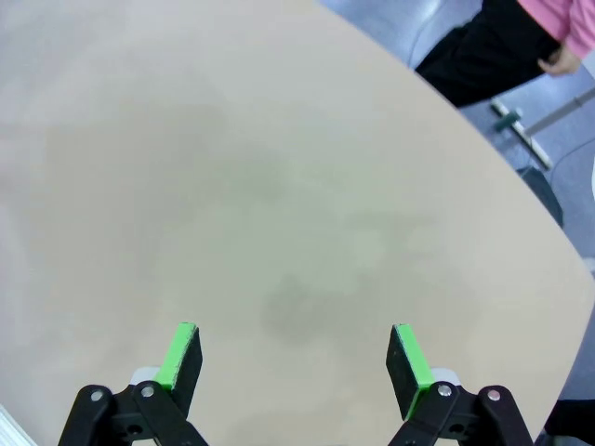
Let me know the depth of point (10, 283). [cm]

24.1 cm

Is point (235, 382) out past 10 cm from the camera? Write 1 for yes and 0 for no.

1

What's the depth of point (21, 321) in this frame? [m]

0.237 m

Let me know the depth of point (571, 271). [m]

0.361 m

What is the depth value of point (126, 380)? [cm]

25.0 cm

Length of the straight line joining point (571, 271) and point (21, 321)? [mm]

663 mm

